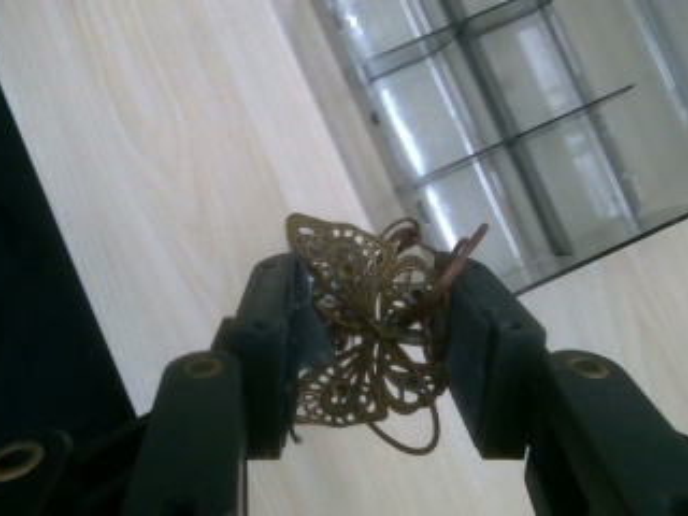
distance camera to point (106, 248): 9 inches
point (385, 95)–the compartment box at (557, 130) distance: 4 inches
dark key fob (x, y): not in this picture
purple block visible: no
